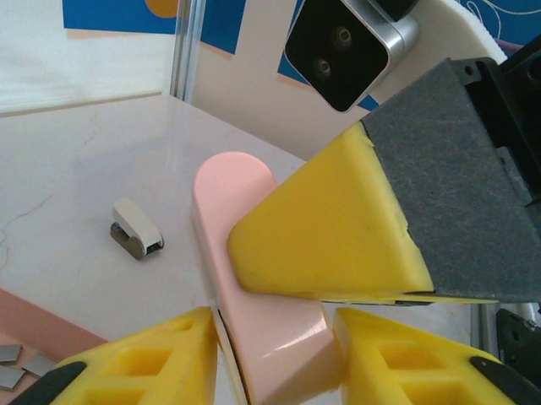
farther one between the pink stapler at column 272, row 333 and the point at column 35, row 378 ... point at column 35, row 378
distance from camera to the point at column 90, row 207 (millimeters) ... 392
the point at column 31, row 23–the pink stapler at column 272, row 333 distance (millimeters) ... 654
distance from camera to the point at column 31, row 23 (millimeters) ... 513
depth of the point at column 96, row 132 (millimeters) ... 545
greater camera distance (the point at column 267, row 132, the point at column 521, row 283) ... point at column 267, row 132
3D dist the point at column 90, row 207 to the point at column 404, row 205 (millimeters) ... 407
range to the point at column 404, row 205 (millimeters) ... 63
